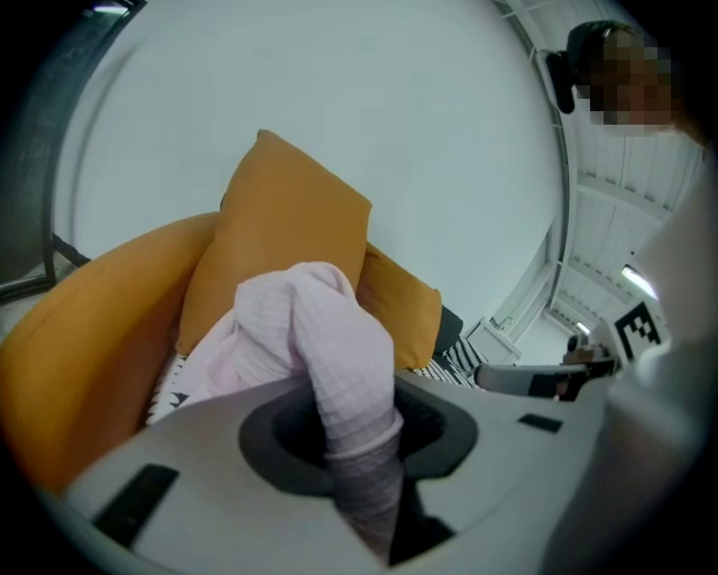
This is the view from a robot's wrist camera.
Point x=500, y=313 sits 2069 mm from the camera.
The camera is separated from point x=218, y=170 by 325 mm.
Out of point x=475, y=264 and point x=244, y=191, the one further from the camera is point x=475, y=264.
